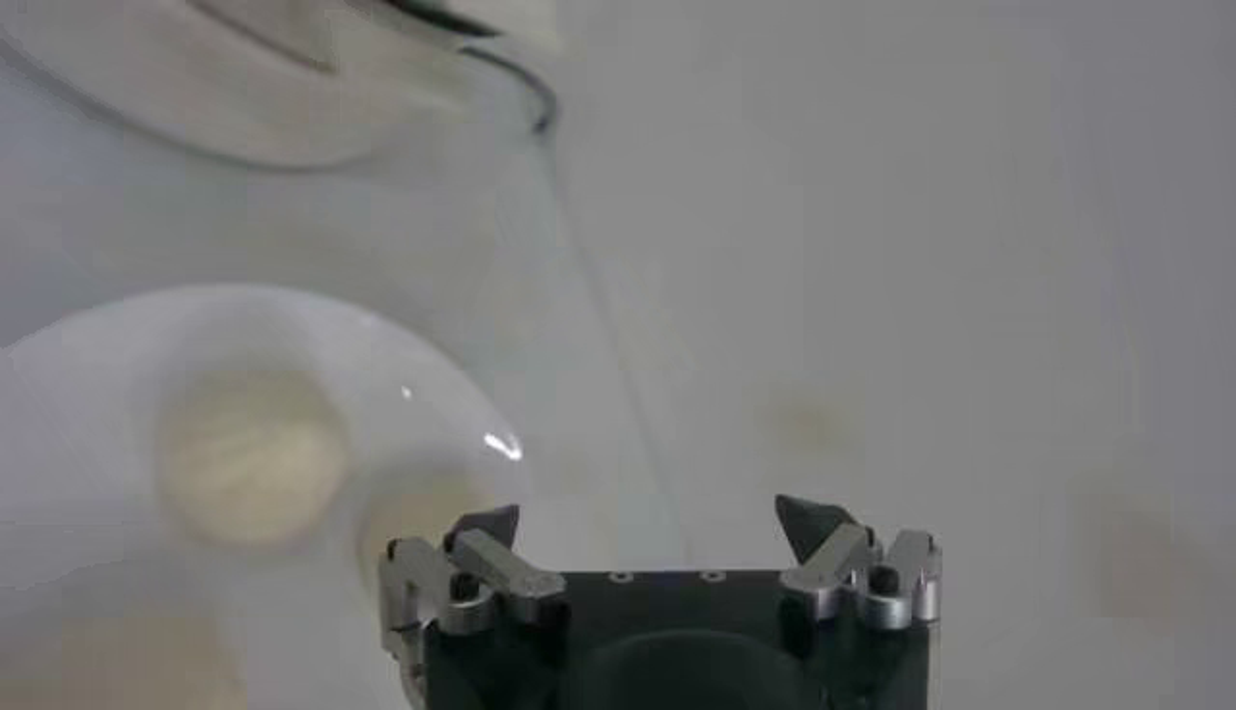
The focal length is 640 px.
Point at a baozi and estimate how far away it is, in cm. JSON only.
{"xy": [253, 452], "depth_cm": 30.1}
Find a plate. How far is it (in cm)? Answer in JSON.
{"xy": [78, 369], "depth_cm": 24.8}
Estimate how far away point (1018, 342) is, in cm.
43.8
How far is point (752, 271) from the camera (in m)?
0.536
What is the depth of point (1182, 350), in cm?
39.1
